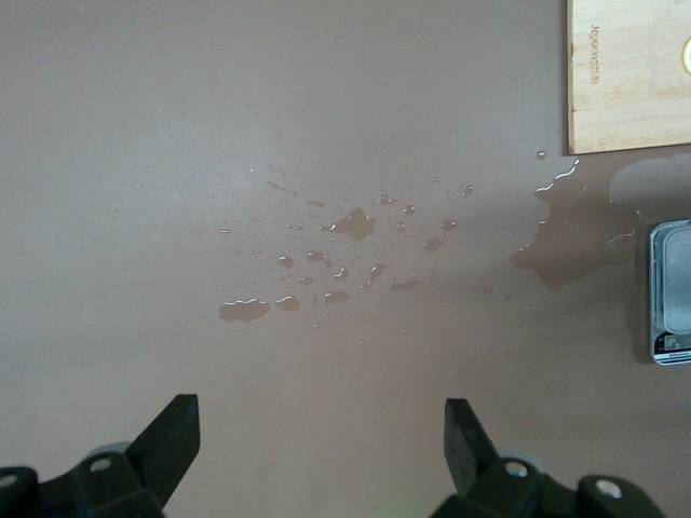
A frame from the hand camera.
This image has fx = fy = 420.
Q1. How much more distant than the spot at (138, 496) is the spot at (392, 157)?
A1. roughly 474 millimeters

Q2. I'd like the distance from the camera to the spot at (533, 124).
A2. roughly 550 millimeters

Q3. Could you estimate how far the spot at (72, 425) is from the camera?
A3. roughly 637 millimeters

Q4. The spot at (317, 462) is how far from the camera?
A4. roughly 643 millimeters

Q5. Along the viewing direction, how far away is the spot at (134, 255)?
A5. roughly 589 millimeters

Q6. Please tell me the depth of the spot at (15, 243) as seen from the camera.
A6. roughly 587 millimeters

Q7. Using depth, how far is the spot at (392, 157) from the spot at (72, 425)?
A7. roughly 627 millimeters

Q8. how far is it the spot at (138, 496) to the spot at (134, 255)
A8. roughly 569 millimeters

